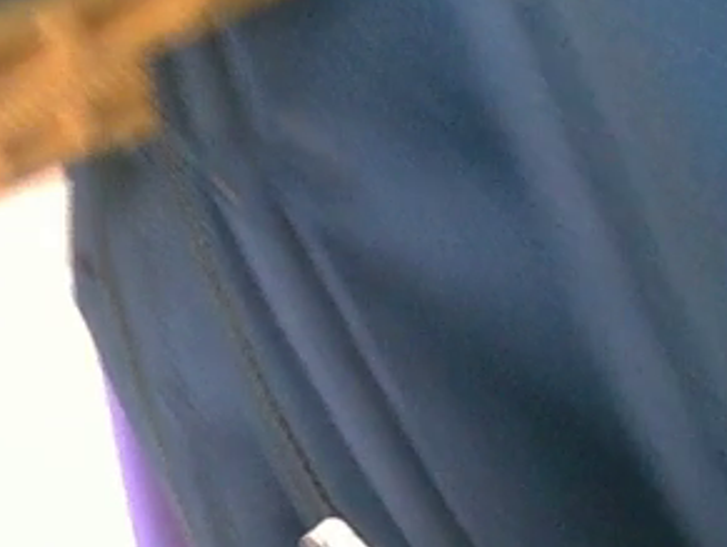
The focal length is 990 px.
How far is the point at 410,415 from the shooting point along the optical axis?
0.294 ft

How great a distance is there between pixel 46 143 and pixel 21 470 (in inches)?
7.35

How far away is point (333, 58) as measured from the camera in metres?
0.10

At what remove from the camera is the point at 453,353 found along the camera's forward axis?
0.293 ft

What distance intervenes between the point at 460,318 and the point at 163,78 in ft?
0.14

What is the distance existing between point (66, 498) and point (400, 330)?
7.49 inches

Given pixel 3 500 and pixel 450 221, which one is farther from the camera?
pixel 3 500

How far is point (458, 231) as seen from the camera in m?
0.09

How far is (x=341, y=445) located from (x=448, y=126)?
32 mm

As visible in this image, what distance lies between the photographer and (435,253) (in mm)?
92

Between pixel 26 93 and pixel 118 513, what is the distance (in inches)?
6.72

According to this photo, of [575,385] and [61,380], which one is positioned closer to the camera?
[575,385]

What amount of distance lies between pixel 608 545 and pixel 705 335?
2.0cm

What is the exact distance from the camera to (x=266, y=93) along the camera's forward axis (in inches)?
3.99

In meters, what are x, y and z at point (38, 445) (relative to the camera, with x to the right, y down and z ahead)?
(-0.088, 0.047, 0.264)

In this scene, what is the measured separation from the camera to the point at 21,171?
109 millimetres

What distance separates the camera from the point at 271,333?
0.331 feet

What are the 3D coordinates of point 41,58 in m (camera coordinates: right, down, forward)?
(-0.028, -0.019, 0.087)

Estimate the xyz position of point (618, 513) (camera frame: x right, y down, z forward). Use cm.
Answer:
(2.2, 2.0, 8.2)

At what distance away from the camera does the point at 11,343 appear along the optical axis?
0.28 m

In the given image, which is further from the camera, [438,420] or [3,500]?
[3,500]
